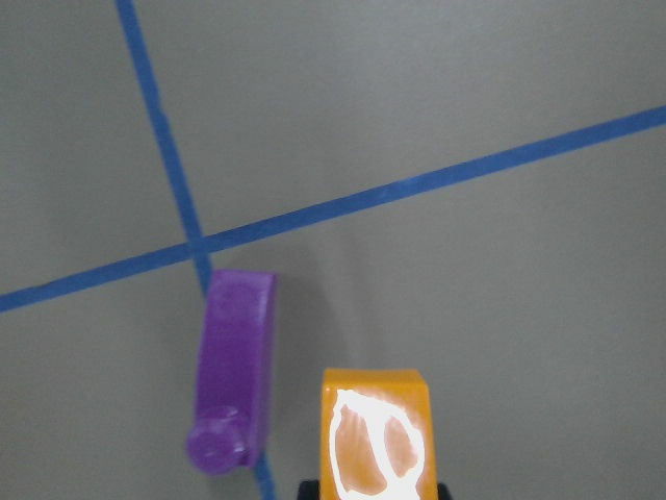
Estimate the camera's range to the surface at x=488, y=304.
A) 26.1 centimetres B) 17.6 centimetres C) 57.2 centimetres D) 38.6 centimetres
A
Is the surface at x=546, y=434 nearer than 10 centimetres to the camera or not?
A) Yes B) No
B
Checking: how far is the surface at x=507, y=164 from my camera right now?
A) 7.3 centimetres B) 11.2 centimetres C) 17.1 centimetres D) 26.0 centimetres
D
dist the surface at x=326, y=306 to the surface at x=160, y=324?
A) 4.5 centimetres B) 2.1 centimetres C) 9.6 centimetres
C
